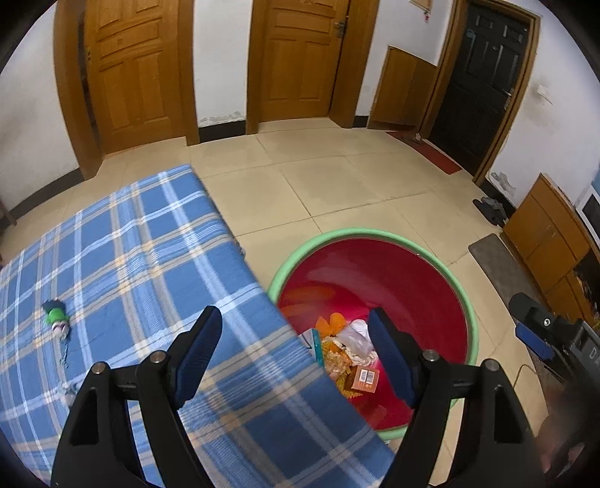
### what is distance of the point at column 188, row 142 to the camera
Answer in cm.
Somewhere near 142.1 cm.

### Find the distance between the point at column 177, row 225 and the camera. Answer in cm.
Close to 23.4 cm.

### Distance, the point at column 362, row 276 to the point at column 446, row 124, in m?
Roughly 2.550 m in a straight line.

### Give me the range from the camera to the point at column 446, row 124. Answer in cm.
Approximately 185.2 cm.

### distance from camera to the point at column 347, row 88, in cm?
It's about 163.5 cm away.

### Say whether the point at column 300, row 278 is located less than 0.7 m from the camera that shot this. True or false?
True.

